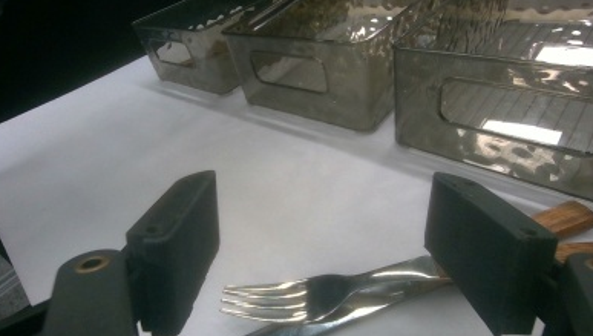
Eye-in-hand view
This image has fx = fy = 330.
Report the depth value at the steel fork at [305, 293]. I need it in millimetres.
Somewhere near 174 millimetres.

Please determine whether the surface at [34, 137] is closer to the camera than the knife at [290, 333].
no

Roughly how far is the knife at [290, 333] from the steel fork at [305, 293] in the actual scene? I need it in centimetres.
That's roughly 2 centimetres.

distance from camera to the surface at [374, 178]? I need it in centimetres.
Maybe 23 centimetres.

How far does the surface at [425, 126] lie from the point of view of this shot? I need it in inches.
The surface at [425, 126] sits about 9 inches away.

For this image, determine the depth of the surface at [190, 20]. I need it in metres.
Roughly 0.46 metres from the viewpoint.

